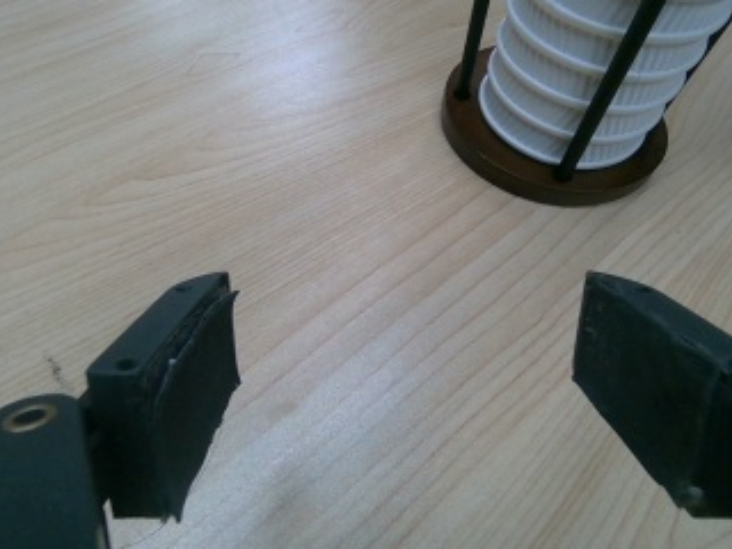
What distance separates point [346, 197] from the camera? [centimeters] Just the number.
21.7
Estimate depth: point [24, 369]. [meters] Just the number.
0.166
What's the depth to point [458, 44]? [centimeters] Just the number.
28.5
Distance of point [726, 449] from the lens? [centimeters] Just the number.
6.8
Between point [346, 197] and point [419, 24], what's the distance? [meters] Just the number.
0.144
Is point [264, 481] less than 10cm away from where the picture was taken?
No
